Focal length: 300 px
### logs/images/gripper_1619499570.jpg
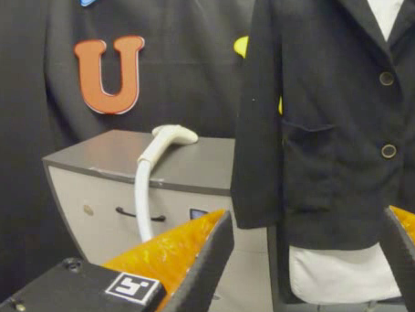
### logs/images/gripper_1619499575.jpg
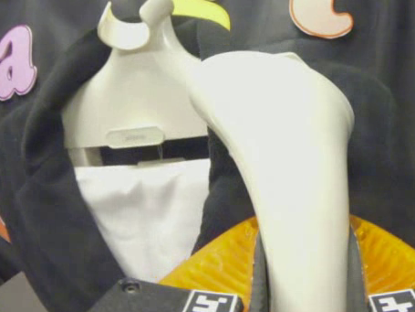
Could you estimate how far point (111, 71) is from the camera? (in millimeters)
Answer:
197 mm.
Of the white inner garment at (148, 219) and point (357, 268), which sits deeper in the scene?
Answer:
The white inner garment at (148, 219).
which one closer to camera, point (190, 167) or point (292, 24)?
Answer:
Point (190, 167).
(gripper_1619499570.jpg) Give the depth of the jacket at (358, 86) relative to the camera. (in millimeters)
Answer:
361 mm.
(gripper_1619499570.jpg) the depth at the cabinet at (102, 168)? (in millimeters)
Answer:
568 mm.
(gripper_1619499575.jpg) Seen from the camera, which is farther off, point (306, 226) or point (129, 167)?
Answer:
Point (129, 167).
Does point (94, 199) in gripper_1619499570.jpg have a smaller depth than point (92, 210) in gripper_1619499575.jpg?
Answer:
No.
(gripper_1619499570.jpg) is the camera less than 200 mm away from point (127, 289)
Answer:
Yes.
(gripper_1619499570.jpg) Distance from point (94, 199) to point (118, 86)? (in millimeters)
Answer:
531 mm.
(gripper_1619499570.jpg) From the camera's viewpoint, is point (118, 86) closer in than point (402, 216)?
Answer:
No.
